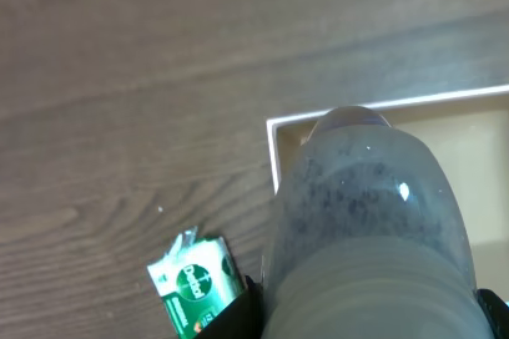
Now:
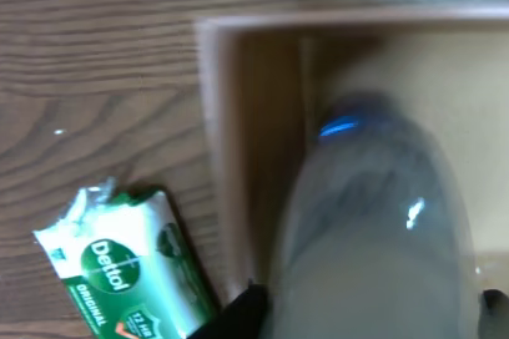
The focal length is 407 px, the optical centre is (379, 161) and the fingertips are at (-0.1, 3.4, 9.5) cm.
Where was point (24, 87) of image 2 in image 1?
[142, 185]
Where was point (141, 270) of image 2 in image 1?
[212, 283]
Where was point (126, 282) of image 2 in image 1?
[203, 292]
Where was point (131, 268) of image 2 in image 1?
[206, 282]
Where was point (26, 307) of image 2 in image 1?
[126, 336]
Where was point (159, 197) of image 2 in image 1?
[220, 240]
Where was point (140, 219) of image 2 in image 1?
[213, 249]
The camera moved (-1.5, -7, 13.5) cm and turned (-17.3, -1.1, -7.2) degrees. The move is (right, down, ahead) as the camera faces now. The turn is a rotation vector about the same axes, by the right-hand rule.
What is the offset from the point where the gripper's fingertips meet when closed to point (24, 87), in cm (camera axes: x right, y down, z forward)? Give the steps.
In image 1: (142, 185)
Lens distortion: small
Without the rotation = (142, 185) rotated by (17.3, 1.1, 7.2) degrees = (150, 30)
Shift in x = 150 − 24 = 126 px
Pixels from centre = 150 − 379 = -229 px
Depth = (focal length × move right − pixels from centre × move ahead) / shift = (407 × (-1.5) − (-229) × 13.5) / 126 = (-610.5 − (-3091.5)) / 126 = 2481 / 126 = 19.7 cm
Right of the camera ≈ -17.5 cm
Down from the camera ≈ -3.6 cm
From the fingertips = (right, down, depth) − fingertips = (-17.5, -3.6, 19.7) − (-0.1, 3.4, 9.5) = (-17.4, -7.0, 10.2) cm
Is that point where the fingertips would close? no
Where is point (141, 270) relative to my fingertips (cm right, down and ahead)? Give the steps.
In image 1: (212, 283)
Lens distortion: small
Without the rotation = (212, 283) rotated by (17.3, 1.1, 7.2) degrees = (221, 136)
Shift in y = 136 − 270 = -134 px
Pixels from centre = 136 − 161 = -25 px
Depth = (focal length × move down − pixels from centre × move ahead) / shift = (407 × (-7) − (-25) × 13.5) / (-134) = (-2849 − (-337.5)) / (-134) = -2511.5 / (-134) = 18.7 cm
Right of the camera ≈ -11.1 cm
Down from the camera ≈ 5.1 cm
From the fingertips = (right, down, depth) − fingertips = (-11.1, 5.1, 18.7) − (-0.1, 3.4, 9.5) = (-11.0, 1.7, 9.2) cm
Is that point where the fingertips would close? no
